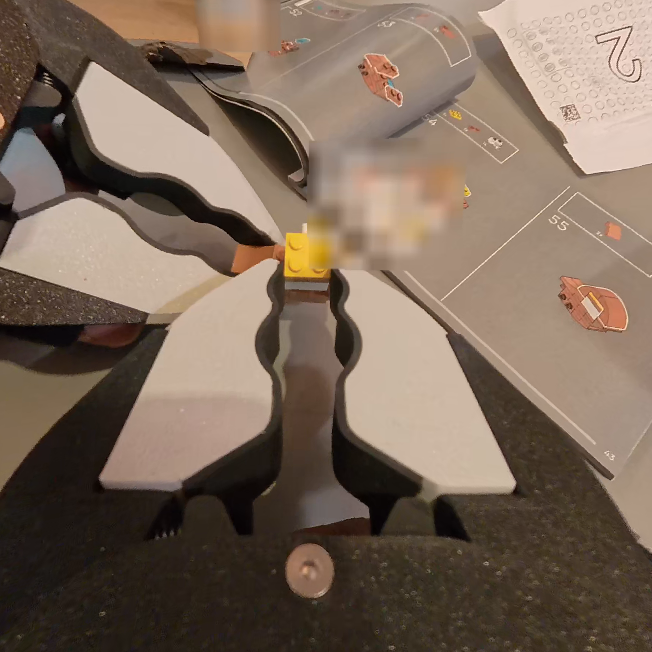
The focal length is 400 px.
In terms of distance from the camera, by what margin does the spot at (446, 53) exceed the spot at (301, 540)?
1) 9.1 inches
2) 6.1 inches
3) 2.8 inches
4) 4.1 inches
2
In terms of distance from the camera, by what margin does the spot at (339, 7) exceed the spot at (622, 453)?
1) 8.1 inches
2) 1.9 inches
3) 4.0 inches
4) 16.6 inches
3
In terms of distance from the camera, by what margin does the spot at (552, 194) exceed the spot at (631, 353)?
1) 0.7 inches
2) 2.5 inches
3) 4.6 inches
4) 1.4 inches
4
Tell me the distance from the camera to the spot at (112, 229).
1) 9.4 inches
2) 4.5 inches
2
